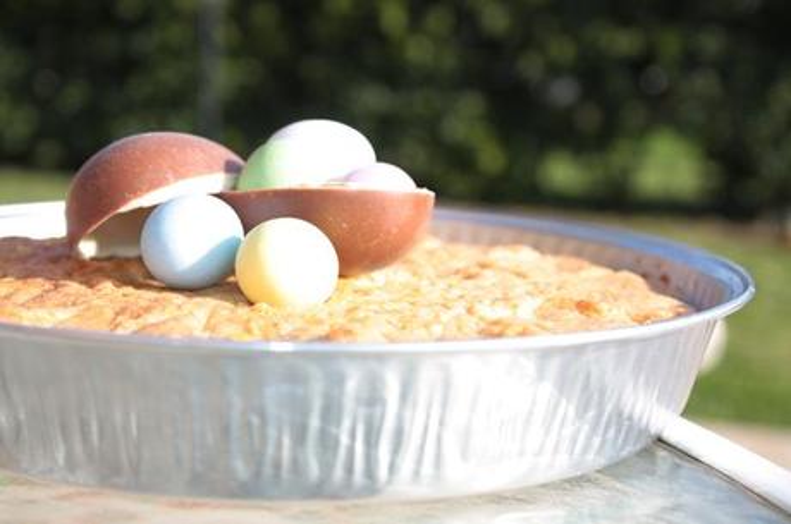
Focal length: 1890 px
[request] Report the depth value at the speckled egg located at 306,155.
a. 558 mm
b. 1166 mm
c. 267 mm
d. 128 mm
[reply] a
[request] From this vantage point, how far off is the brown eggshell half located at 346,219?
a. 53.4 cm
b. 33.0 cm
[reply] a
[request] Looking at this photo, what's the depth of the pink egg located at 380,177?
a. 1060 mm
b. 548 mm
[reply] b
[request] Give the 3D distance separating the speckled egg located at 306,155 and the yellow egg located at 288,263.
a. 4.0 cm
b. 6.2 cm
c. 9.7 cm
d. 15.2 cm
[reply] b
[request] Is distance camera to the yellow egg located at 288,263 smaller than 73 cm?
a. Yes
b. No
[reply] a
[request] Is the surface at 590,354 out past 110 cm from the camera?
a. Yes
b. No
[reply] b
